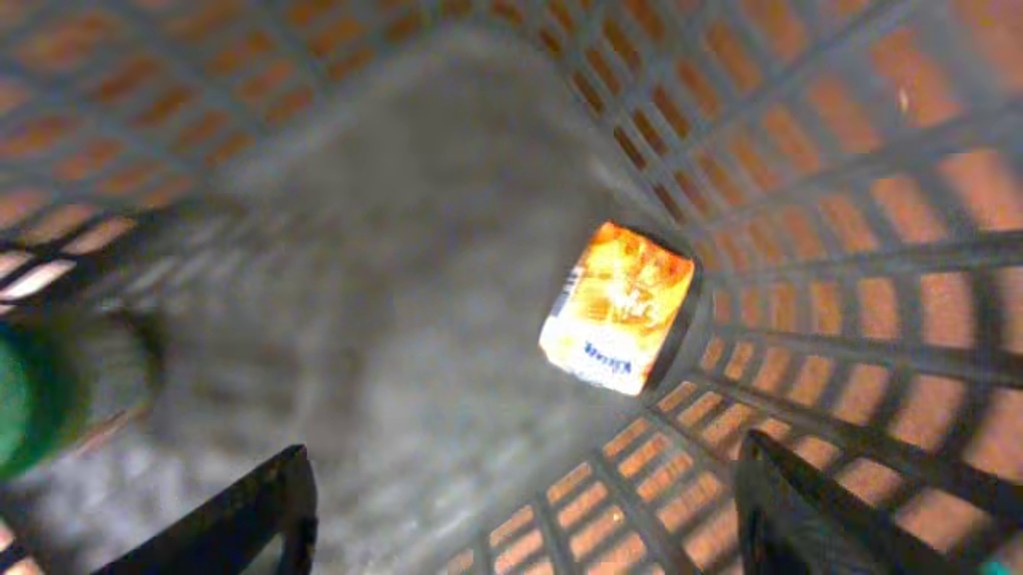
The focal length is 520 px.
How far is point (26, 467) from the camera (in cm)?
20.1
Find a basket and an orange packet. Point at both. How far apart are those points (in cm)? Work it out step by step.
Basket: at (831, 192), depth ≈ 17.0 cm
Orange packet: at (619, 309), depth ≈ 26.0 cm
Gap across the image ≈ 6.7 cm
Depth gap = 26.0 - 17.0 = 9.0 cm
Straight-line distance = √(gap across the image² + depth gap²) = √(6.7² + 9.0²) = 11.2 cm
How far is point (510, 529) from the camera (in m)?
0.263
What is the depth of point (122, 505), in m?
0.270
